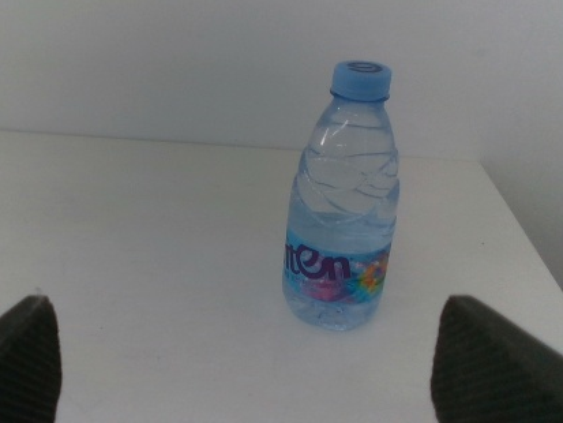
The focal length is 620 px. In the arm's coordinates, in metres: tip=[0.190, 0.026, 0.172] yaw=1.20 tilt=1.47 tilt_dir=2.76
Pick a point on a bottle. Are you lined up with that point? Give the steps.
Bottle: at (346, 184)
Where the gripper would land if lowered straight down: below the image
Gap right in the image: about 0.070 m
Gap up in the image: about 0.216 m
Image right, in the arm's axes = (cos(yaw), sin(yaw)) = (cos(1.20), sin(1.20)) = (0.362, 0.932)
Image up, in the arm's axes = (-sin(yaw), cos(yaw)) = (-0.932, 0.362)
Move = gap right * image right + gap up * image up = 0.070 * (0.362, 0.932) + 0.216 * (-0.932, 0.362) = (-0.176, 0.143) m
New position = tip + move = (0.190, 0.026) + (-0.176, 0.143) = (0.014, 0.169) m
Distance to move = sqrt((-0.176)^2 + 0.143^2) = 0.227 m
Lined up (within 0.02 m)? 0.227 >= 0.02, so no
